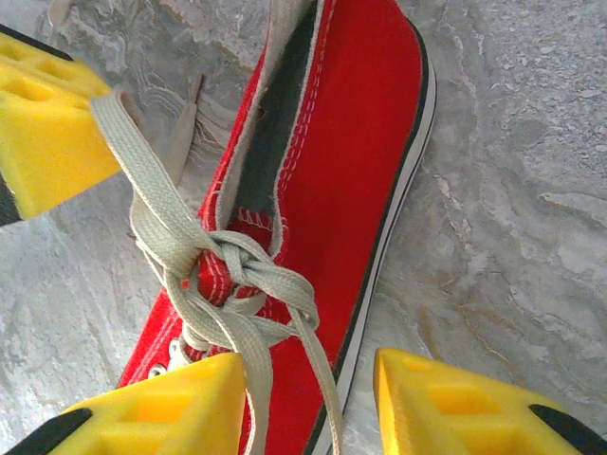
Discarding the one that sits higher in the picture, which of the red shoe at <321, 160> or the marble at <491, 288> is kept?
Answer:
the marble
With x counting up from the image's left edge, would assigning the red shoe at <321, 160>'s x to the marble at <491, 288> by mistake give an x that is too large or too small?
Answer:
too small
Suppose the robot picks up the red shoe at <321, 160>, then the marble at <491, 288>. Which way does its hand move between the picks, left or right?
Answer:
right
